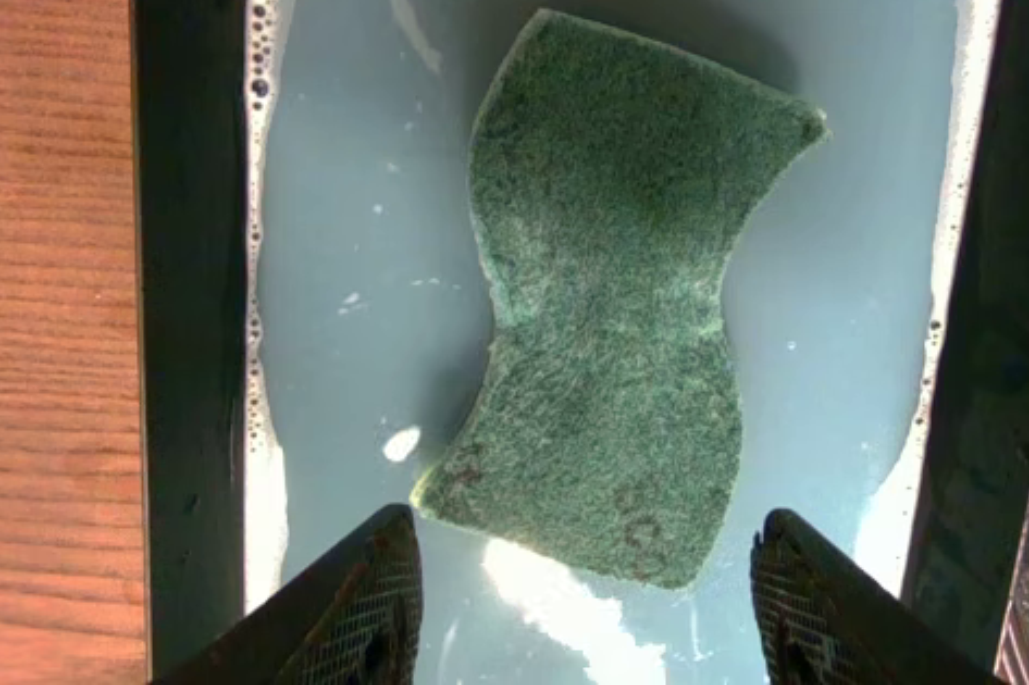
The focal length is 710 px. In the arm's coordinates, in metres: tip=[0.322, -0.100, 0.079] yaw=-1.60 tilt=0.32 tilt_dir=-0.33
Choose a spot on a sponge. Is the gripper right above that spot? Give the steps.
Sponge: at (614, 294)
Going straight down, the gripper lands at: (559, 406)
Error right in the picture ≈ 0.011 m
Error up in the picture ≈ 0.024 m
Picture right, in the arm's axes = (cos(yaw), sin(yaw)) = (cos(-1.60), sin(-1.60)) = (-0.029, -1.000)
Picture up, in the arm's axes = (-sin(yaw), cos(yaw)) = (1.000, -0.029)
Move = error right × picture right + error up × picture up = 0.011 × (-0.029, -1.000) + 0.024 × (1.000, -0.029) = (0.024, -0.012) m
New position = tip + move = (0.322, -0.100) + (0.024, -0.012) = (0.346, -0.112) m
Length of the move = √(0.024² + (-0.012)²) = 0.027 m
Lined up (within 0.02 m)? 0.027 ≥ 0.02, so no
